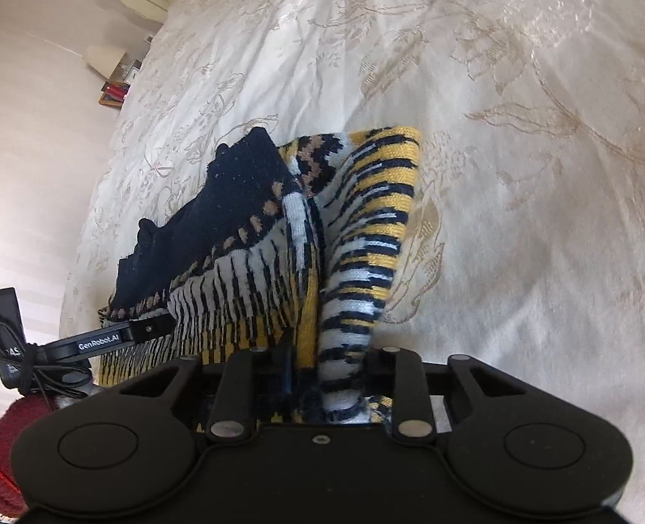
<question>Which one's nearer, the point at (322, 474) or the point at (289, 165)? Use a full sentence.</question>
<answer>Between the point at (322, 474) and the point at (289, 165), the one that comes first in depth is the point at (322, 474).</answer>
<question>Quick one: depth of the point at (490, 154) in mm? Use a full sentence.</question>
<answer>The camera is separated from the point at (490, 154) by 116 millimetres.</answer>
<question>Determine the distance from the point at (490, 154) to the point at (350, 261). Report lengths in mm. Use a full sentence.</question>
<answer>The point at (490, 154) and the point at (350, 261) are 77 millimetres apart.</answer>
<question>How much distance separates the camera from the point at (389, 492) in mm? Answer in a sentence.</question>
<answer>The distance between the camera and the point at (389, 492) comes out to 41 millimetres.</answer>
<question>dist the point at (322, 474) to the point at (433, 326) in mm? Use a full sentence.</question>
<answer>Between the point at (322, 474) and the point at (433, 326), the distance is 90 millimetres.</answer>
